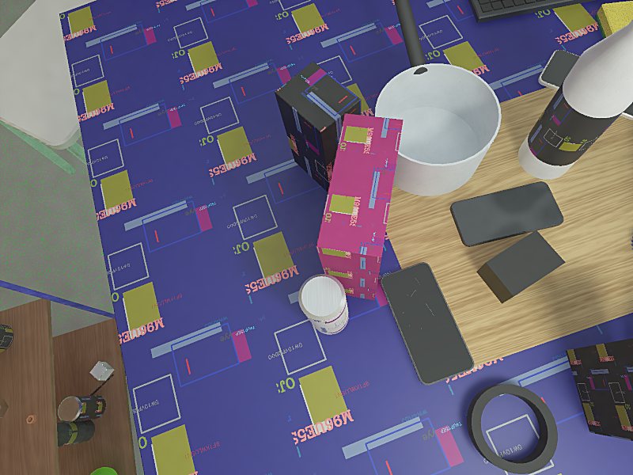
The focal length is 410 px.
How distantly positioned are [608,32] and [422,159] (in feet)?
1.27

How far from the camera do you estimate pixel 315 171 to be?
0.62 m

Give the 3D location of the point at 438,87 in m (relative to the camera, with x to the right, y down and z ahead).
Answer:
(0.190, -0.232, 0.631)

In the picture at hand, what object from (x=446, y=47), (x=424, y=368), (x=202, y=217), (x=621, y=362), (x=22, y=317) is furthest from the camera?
(x=22, y=317)

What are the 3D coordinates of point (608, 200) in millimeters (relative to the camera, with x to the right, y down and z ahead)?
(426, -54, 594)

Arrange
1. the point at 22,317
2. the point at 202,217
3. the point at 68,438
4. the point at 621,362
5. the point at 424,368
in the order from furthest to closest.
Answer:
1. the point at 68,438
2. the point at 22,317
3. the point at 202,217
4. the point at 424,368
5. the point at 621,362

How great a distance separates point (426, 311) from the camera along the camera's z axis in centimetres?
55.8

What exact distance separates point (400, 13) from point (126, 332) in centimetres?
62.9

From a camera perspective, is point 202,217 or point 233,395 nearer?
point 233,395

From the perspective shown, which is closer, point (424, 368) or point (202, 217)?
point (424, 368)

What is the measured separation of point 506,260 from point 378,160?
240 millimetres

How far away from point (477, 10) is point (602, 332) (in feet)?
1.86

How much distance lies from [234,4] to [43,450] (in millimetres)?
1023

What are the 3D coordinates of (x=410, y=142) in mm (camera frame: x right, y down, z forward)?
(151, -152, 656)

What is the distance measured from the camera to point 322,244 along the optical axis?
397 mm

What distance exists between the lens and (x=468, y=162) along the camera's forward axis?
0.54 m

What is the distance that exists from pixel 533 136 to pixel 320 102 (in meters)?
0.31

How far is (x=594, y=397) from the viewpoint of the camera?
47.7 centimetres

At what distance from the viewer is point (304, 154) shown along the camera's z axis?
23.65 inches

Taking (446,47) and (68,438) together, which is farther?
(68,438)

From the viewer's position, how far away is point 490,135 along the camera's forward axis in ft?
1.91

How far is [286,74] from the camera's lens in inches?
28.95

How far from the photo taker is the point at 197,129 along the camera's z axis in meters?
0.71
